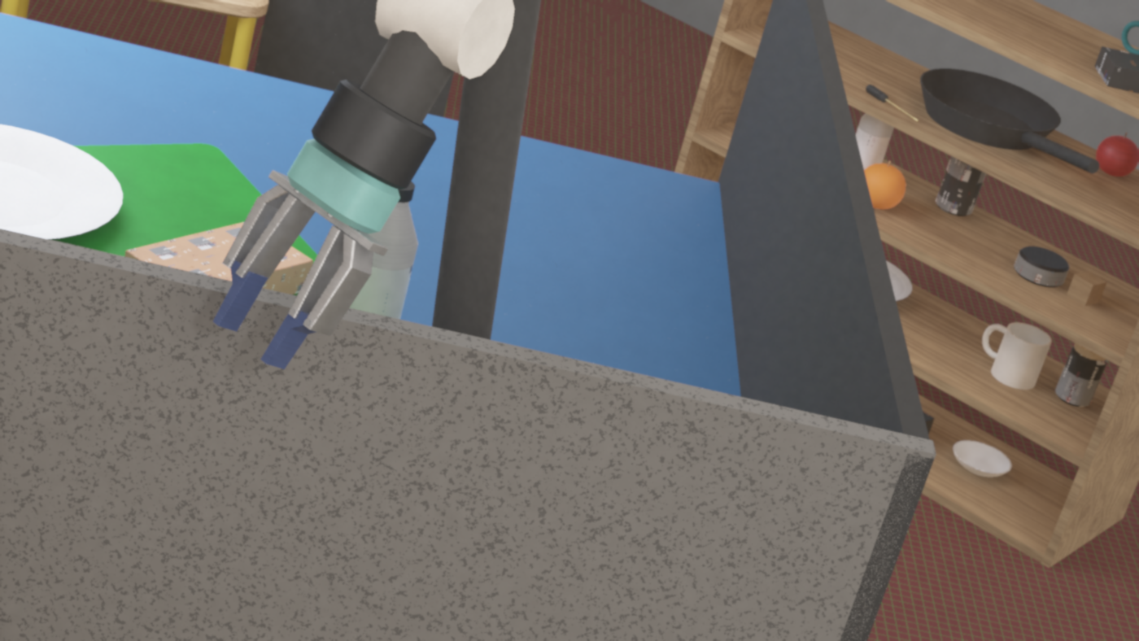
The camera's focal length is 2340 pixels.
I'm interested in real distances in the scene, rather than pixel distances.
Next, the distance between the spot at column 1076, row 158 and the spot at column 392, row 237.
It's about 1.73 meters.
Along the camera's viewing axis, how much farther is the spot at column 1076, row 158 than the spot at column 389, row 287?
1.41 meters.
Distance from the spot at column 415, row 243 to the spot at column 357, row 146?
0.71 meters or so.
